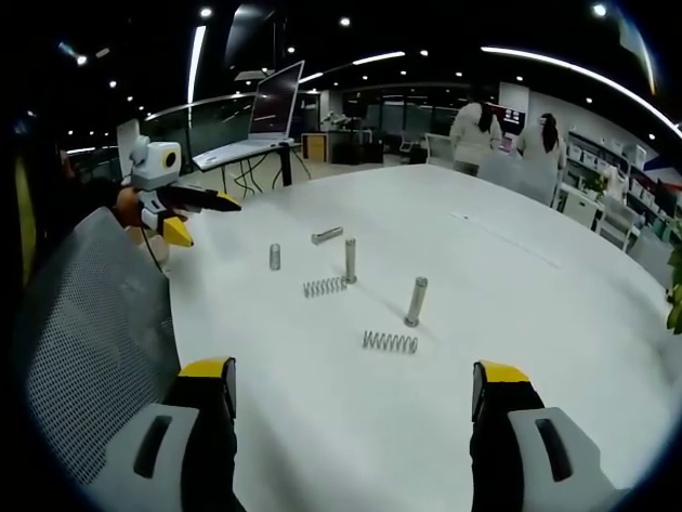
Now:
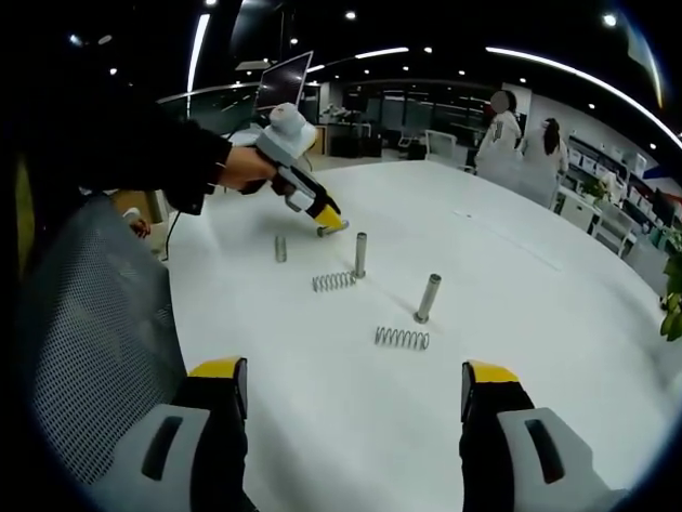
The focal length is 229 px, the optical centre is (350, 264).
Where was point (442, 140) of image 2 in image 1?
[442, 143]
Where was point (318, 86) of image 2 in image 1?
[318, 93]
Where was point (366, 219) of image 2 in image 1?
[361, 225]
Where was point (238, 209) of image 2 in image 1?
[236, 220]
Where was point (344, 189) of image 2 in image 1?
[341, 196]
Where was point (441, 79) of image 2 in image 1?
[438, 82]
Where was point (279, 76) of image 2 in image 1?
[276, 85]
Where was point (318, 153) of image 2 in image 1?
[320, 161]
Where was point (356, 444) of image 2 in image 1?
[340, 446]
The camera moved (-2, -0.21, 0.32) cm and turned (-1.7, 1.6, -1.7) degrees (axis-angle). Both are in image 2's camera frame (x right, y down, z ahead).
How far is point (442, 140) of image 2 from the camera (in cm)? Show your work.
In image 1: (442, 143)
Lens distortion: too large to triangulate
Depth by eye ≈ 204.5 cm
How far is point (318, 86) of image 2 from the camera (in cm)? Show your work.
In image 1: (318, 93)
Lens distortion: too large to triangulate
Depth by eye ≈ 453.8 cm
